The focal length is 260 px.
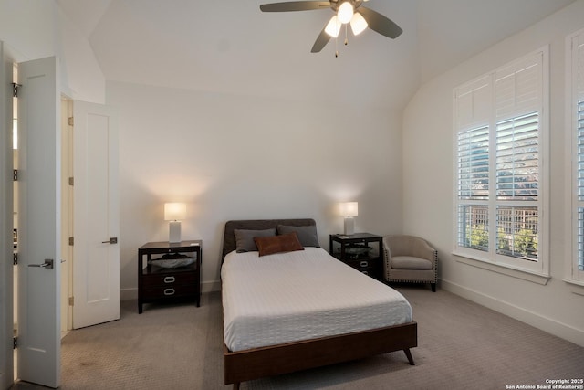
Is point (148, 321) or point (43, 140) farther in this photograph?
point (148, 321)

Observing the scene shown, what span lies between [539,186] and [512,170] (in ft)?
1.12

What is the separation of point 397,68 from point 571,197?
2805 mm

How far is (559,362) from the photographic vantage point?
2234 mm

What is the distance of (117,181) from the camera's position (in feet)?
10.1

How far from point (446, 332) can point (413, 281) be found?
121cm

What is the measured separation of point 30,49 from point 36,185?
1215 mm

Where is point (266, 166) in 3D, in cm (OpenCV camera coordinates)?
(-41, -46, 426)

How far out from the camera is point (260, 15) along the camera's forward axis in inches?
124

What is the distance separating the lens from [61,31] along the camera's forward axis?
2711 mm

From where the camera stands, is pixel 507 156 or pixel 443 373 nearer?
pixel 443 373

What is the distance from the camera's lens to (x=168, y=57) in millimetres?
3502

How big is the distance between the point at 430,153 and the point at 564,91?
5.95ft

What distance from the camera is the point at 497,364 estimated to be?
2.21 meters

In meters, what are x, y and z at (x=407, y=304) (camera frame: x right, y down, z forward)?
(1.00, 0.94, 2.27)

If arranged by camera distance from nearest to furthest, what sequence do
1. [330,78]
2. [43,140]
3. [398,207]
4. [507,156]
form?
[43,140], [507,156], [330,78], [398,207]

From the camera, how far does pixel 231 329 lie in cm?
187

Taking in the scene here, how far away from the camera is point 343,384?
200cm

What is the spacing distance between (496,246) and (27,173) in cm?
482

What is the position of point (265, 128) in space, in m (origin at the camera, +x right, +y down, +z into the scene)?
(-0.42, -1.08, 4.27)

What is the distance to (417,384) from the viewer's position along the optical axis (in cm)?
198

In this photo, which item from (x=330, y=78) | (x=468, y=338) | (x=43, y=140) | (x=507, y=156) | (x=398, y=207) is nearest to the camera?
(x=43, y=140)

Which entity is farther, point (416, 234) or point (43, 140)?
point (416, 234)
